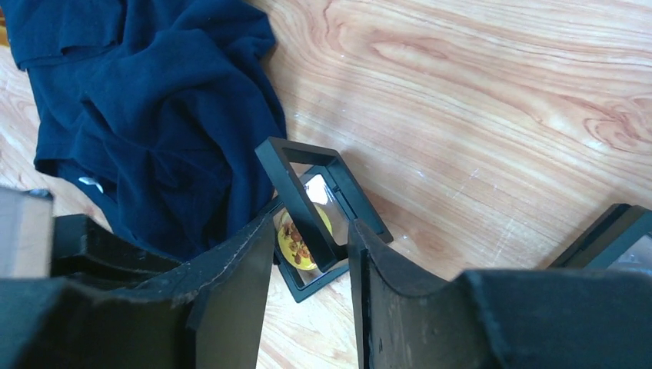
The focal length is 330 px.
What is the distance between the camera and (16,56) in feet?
1.081

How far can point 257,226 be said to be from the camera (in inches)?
5.02

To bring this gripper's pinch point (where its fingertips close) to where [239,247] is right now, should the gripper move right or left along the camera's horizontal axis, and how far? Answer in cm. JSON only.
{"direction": "left", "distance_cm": 2.0}

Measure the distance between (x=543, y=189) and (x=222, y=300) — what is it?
17.5cm

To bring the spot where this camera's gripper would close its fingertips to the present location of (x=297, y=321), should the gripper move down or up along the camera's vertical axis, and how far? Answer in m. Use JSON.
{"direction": "down", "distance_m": 0.083}

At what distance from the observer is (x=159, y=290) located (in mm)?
66

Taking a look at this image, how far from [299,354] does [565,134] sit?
0.717 feet

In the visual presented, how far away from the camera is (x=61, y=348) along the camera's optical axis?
35 mm

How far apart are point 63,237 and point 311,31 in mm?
187

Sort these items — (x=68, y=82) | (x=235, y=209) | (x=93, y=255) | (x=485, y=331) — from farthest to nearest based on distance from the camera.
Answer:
(x=68, y=82), (x=235, y=209), (x=93, y=255), (x=485, y=331)

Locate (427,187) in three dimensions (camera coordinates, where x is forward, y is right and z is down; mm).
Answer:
(200, 63, 3)

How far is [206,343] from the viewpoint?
67mm

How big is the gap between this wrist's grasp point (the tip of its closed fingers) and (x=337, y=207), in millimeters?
48

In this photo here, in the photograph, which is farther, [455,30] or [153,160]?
[153,160]

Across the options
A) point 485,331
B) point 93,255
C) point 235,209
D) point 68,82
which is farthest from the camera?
point 68,82

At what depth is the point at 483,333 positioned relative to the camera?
0.030 metres

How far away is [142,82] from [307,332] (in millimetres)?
191

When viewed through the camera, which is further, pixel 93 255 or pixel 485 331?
pixel 93 255

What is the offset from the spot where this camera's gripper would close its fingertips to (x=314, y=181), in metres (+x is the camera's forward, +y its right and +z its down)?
(0.048, 0.001, -0.018)

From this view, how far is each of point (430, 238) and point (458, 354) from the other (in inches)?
6.81

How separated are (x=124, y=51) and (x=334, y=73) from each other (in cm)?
17.6

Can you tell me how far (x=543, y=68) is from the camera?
17.4 centimetres

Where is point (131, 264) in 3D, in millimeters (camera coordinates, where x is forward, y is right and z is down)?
(172, -101, 43)

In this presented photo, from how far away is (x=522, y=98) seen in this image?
7.02 inches

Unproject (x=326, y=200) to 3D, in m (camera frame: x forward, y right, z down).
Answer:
(0.195, 0.002, 0.010)

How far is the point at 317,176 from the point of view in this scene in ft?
0.648

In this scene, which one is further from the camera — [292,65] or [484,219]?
[292,65]
